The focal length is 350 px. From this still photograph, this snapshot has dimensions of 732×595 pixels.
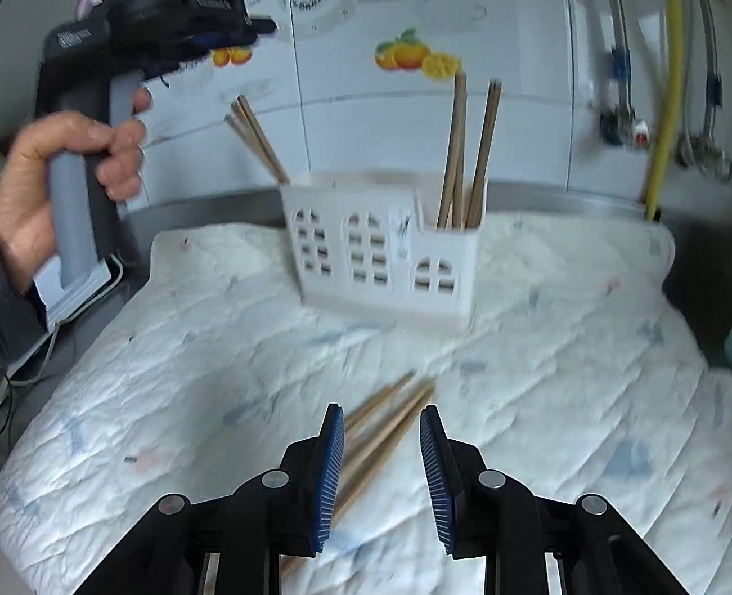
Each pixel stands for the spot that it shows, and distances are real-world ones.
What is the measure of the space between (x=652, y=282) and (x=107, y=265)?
2.994ft

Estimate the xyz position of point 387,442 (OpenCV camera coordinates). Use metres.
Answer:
(0.015, 0.101, 0.227)

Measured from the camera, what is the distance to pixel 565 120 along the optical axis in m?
0.319

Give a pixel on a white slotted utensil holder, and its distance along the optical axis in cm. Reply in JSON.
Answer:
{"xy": [384, 252], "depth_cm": 30.5}

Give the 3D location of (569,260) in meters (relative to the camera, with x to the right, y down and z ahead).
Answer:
(0.248, -0.050, 0.372)

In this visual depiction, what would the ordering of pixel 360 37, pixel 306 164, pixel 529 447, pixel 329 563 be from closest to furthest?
1. pixel 329 563
2. pixel 529 447
3. pixel 360 37
4. pixel 306 164

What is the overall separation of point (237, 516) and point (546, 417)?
240 mm

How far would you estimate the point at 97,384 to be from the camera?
303 mm

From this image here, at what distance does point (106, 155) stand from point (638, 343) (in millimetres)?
459

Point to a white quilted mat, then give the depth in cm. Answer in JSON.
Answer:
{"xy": [547, 372], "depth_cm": 26.6}

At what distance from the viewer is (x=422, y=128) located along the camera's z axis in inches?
14.74

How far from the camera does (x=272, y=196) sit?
0.446 m

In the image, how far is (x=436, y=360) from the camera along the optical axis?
29.6 centimetres

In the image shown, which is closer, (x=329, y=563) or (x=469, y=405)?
(x=329, y=563)

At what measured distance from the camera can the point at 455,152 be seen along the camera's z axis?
8.26 inches

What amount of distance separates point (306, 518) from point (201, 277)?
1.587ft

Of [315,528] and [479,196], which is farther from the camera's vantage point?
[479,196]

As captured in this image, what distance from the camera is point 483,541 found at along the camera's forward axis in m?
0.061

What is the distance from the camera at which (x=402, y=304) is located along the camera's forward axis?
0.327m
